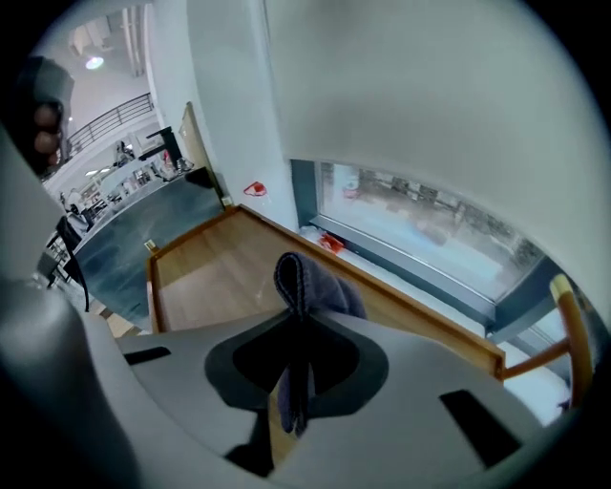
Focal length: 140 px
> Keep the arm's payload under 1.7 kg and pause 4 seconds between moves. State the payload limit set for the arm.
The arm's payload must stay under 1.7 kg.
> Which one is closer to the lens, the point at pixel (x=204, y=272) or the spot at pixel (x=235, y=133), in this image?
The point at pixel (x=204, y=272), by the look of it.
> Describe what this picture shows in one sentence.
A wide-angle view from a gripper shows its jaws holding a folded dark cloth above a wooden surface with a raised rim, next to a low window in a bright, high-ceilinged room.
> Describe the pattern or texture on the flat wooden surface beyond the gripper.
It has a smooth, light brown wood-look finish with a darker orange-brown border.
